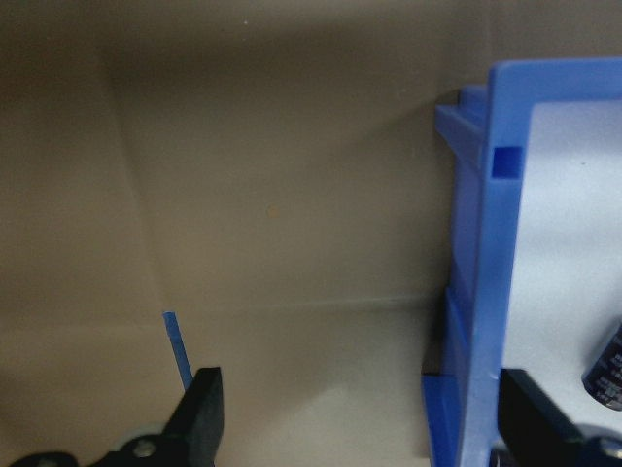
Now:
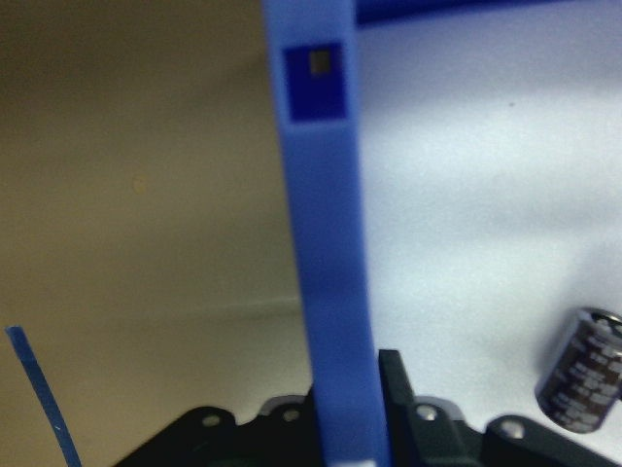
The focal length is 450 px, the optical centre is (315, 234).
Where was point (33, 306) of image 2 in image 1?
[186, 295]
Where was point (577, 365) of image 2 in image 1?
[617, 356]
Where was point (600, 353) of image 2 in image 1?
out of view
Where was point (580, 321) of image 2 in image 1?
out of view
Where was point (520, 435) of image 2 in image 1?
on the gripper
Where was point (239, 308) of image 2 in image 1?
[345, 303]
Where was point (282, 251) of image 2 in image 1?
[384, 260]
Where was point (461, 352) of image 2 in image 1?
[525, 345]
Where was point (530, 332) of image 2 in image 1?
[581, 331]
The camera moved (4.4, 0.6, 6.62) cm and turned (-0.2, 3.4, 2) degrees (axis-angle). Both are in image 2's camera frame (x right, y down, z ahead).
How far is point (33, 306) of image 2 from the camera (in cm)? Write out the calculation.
In image 1: (186, 295)
Lens distortion: small
Corrected for the turn = (186, 295) rotated by (0.2, -3.4, -2) degrees = (159, 300)
Parallax in x = 159 - 33 = 126 px
Pixels from centre = 159 - 315 = -156 px
Depth = (focal length · move right - pixels from centre · move ahead) / parallax = (450 · 4.4 - (-156) · 6.62) / 126 = (1980 - (-1032.72)) / 126 = 3012.72 / 126 = 23.9 cm
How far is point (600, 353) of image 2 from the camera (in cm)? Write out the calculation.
In image 1: out of view, so can't triangulate
Depth ≈ 18.5 cm
